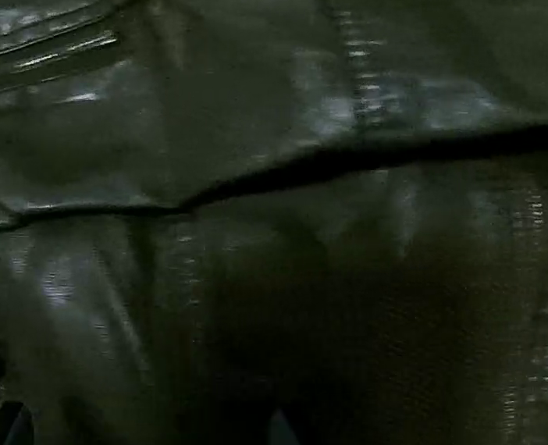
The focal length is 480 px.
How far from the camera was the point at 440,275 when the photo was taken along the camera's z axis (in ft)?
0.573

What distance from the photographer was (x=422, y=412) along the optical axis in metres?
0.171

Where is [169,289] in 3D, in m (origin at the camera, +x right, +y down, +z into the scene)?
(-0.039, 0.025, 0.177)

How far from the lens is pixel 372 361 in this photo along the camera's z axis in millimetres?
173

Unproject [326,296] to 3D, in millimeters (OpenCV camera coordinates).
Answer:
(20, 27, 176)

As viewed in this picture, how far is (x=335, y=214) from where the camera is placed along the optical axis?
0.582 feet

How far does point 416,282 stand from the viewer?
0.175 metres

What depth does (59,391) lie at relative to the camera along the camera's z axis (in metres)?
0.173

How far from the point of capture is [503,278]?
0.174 meters

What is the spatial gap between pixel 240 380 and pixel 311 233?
61 millimetres

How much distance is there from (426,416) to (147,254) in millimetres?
127

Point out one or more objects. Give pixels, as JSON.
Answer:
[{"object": "black leather jacket", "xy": [232, 108]}]

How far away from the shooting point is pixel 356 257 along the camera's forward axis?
176 mm

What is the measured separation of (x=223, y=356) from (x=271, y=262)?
0.130ft

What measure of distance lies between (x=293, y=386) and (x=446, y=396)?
0.063 m
